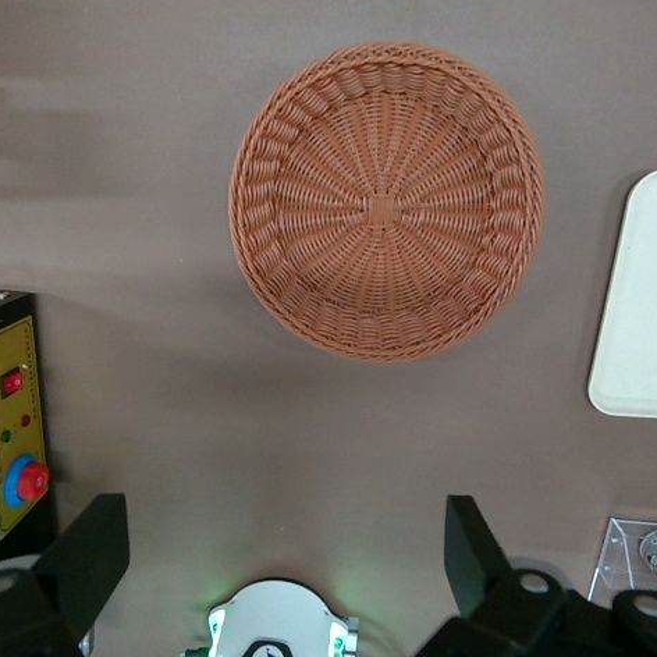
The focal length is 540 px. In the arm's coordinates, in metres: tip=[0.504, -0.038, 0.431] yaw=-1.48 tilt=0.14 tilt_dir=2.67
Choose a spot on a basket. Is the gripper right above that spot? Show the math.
Basket: pixel (387, 183)
Spot straight below the gripper: (346, 267)
Offset right in the image ≈ 0.041 m
Offset up in the image ≈ 0.086 m
Image right, in the arm's axes = (cos(yaw), sin(yaw)) = (cos(-1.48), sin(-1.48)) = (0.091, -0.996)
Image up, in the arm's axes = (-sin(yaw), cos(yaw)) = (0.996, 0.091)
Move = offset right × image right + offset up × image up = 0.041 × (0.091, -0.996) + 0.086 × (0.996, 0.091) = (0.089, -0.033) m
New position = tip + move = (0.504, -0.038) + (0.089, -0.033) = (0.593, -0.071) m
Distance to move = √(0.089² + (-0.033)²) = 0.095 m
Lined up (within 0.02 m)? 0.095 ≥ 0.02, so no
